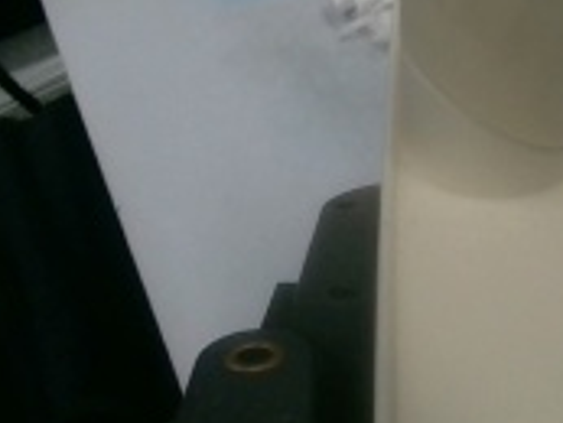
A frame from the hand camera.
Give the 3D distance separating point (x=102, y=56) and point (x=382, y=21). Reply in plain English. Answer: 0.122 meters or so.
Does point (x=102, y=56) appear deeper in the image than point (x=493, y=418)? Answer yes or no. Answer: yes
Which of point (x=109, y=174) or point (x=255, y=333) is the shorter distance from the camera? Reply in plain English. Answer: That's point (x=255, y=333).
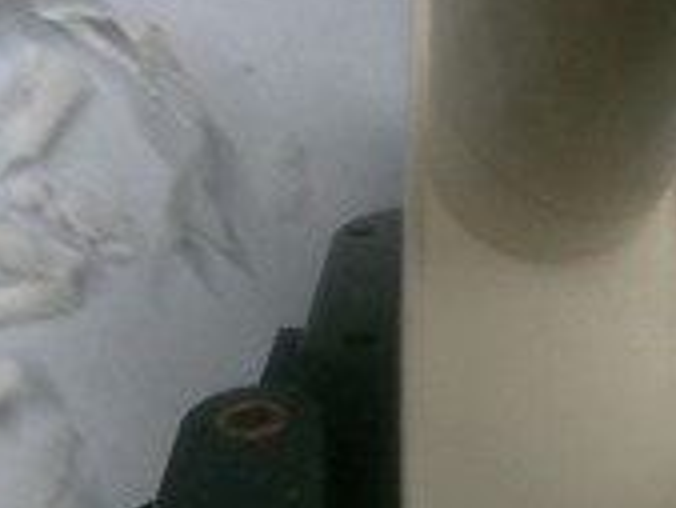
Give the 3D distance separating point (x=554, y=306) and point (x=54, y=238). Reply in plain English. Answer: 0.102 meters or so.
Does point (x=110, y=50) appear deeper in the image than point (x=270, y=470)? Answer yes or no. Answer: yes
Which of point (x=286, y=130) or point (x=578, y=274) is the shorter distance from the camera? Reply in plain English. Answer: That's point (x=578, y=274).
